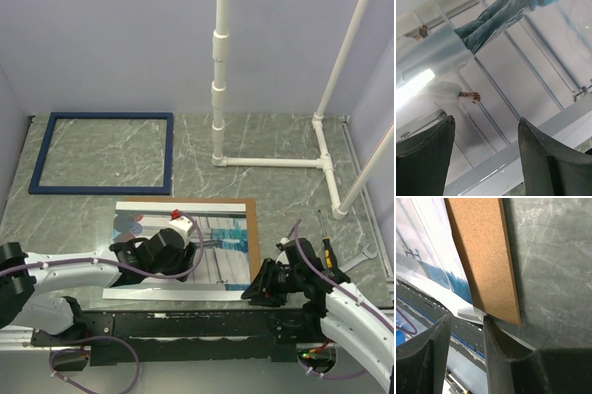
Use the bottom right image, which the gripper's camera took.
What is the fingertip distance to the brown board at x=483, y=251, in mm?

72mm

